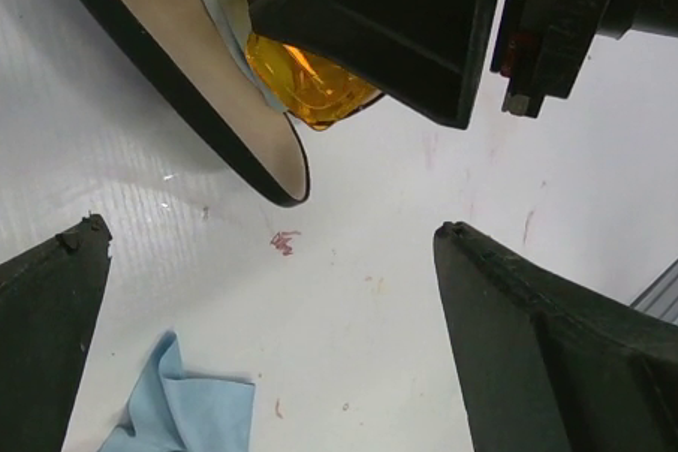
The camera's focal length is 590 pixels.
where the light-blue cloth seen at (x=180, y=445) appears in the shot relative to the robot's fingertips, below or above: Below.
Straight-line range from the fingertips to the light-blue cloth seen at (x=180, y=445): 0.17 meters.
